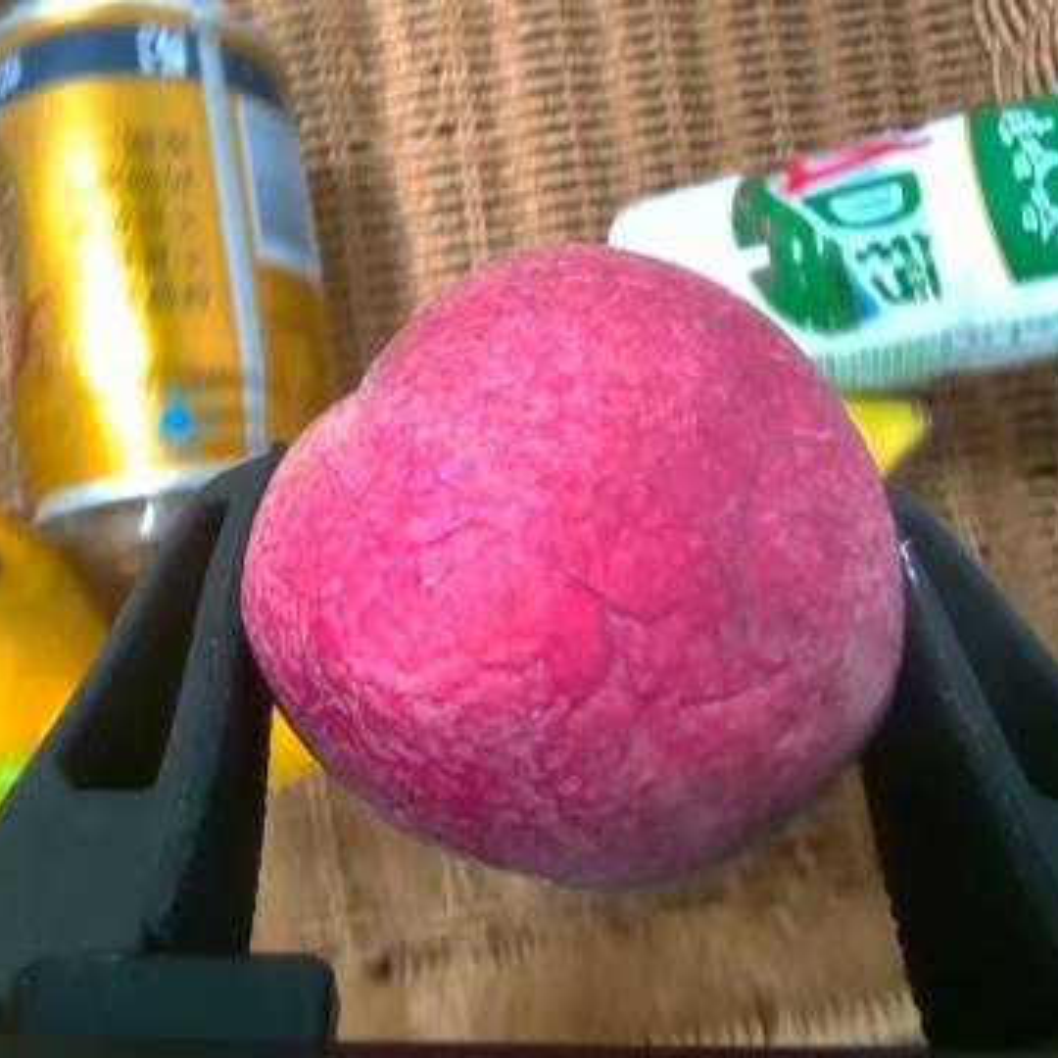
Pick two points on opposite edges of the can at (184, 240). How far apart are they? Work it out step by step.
Physical span ~ 5.6 cm
Edge pixels: (9, 264), (312, 224)
Span in pixels = sqrt((312 - 9)**2 + (264 - 224)**2) = 306 px
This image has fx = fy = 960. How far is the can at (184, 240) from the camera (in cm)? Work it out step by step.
Depth = focal length * physical span / span in pixels = 960 * 5.6 / 306 = 17.6 cm
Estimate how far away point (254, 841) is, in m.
0.103
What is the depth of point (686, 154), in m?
0.251
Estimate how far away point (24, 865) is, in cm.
7.6
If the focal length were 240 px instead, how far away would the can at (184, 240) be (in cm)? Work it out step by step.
Depth = focal length * physical span / span in pixels = 240 * 5.6 / 306 = 4.4 cm
